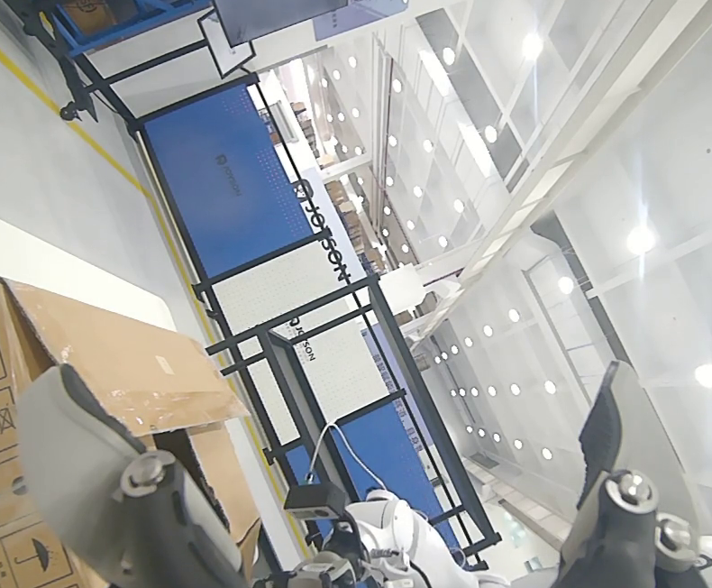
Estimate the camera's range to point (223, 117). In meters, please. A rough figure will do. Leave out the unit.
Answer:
3.8
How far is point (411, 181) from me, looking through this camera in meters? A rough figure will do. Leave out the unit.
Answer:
6.4
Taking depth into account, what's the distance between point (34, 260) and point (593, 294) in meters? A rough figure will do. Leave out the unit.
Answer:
5.8
